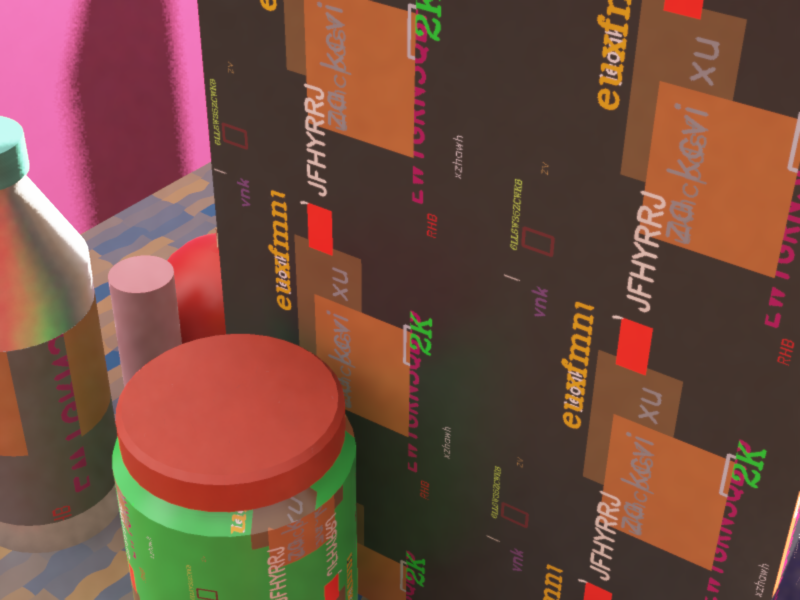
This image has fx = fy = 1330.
Input: farther from camera: the point at column 589, row 8 than the jar located at column 237, row 474? Reply YES or NO.
Output: NO
Input: farther from camera: the point at column 317, row 168 than the point at column 120, row 378? Reply YES or NO.
Output: NO
Input: farther from camera: the point at column 318, row 203 than the point at column 94, row 460? Reply YES or NO.
Output: NO
Input: farther from camera: the point at column 421, row 294 than the point at column 131, row 369? Reply YES or NO.
Output: NO
